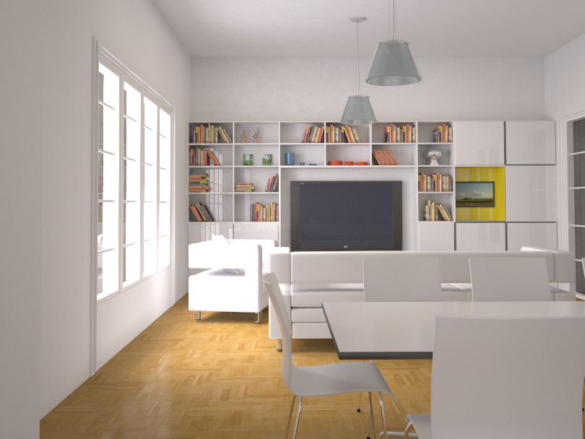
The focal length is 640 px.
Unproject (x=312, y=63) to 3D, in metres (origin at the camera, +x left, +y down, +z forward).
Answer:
(-0.30, -2.37, 9.62)

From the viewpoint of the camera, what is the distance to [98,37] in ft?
16.0

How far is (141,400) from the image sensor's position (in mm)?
4207

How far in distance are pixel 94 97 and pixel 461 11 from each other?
4552 mm

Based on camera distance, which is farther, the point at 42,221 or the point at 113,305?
the point at 113,305

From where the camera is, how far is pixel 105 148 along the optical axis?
5257 mm

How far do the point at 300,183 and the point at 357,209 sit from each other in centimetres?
93

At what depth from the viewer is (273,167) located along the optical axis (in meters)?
9.51

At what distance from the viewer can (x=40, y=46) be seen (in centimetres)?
327

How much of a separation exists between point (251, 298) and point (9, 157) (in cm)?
414

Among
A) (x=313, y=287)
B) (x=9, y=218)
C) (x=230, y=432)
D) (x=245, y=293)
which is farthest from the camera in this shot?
(x=245, y=293)

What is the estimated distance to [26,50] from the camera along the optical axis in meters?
3.09

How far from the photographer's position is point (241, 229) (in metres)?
9.29

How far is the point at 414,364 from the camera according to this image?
5108 mm

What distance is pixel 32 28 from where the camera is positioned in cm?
317

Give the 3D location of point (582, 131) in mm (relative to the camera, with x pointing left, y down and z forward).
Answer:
(-4151, -1267, 9130)

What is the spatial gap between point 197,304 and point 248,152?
129 inches

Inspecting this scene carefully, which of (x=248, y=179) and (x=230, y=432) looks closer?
(x=230, y=432)

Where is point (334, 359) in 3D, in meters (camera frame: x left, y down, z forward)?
(-0.34, 1.14, 5.27)

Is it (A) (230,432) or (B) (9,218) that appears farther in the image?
(A) (230,432)

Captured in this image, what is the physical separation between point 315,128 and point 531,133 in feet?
10.3

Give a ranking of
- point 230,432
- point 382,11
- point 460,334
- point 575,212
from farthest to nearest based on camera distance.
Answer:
point 575,212 → point 382,11 → point 230,432 → point 460,334

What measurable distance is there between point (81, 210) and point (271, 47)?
517cm
